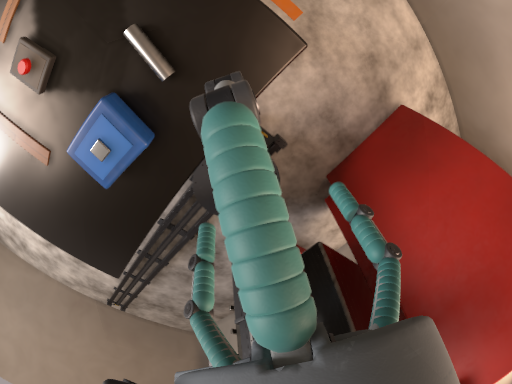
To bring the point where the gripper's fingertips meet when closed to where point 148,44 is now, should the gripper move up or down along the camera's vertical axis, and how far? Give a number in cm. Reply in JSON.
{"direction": "up", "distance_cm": 23.2}

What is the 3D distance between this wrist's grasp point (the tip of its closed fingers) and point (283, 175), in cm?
121.0

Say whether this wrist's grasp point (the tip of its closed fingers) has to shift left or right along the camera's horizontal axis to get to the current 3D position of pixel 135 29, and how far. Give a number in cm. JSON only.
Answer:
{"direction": "left", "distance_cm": 20.3}

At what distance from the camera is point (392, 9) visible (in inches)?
30.23

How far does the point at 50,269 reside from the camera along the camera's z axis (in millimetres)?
1758

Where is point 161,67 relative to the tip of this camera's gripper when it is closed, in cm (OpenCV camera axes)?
(-16.1, -19.5, 12.8)

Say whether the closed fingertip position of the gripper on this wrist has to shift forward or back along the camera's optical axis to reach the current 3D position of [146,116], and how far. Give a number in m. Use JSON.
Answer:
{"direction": "forward", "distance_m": 0.201}

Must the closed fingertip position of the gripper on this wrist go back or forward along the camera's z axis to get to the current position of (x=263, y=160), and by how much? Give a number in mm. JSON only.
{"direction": "back", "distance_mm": 127}

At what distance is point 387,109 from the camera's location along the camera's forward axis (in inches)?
45.55

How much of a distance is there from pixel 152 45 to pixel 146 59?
2.6 cm

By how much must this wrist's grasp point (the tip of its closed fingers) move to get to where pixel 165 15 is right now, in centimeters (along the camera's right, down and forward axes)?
(-15.9, -29.0, 9.4)

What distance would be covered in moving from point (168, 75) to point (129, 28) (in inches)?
4.55

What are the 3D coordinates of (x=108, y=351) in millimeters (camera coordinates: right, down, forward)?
(-1868, 2020, 1823)

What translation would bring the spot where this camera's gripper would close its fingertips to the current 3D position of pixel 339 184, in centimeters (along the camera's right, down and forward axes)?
(6.9, 0.6, 0.8)

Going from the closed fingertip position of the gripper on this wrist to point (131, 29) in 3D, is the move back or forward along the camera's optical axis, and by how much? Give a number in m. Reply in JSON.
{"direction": "forward", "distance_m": 0.076}

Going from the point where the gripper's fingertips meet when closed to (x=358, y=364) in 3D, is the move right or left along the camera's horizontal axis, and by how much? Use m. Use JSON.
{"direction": "right", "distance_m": 0.016}

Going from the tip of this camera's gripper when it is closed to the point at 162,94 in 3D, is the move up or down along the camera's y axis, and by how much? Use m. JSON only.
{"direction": "up", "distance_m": 0.169}

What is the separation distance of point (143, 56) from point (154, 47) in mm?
24

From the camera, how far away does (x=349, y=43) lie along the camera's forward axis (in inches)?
35.82

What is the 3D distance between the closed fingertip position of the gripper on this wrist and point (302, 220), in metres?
1.518
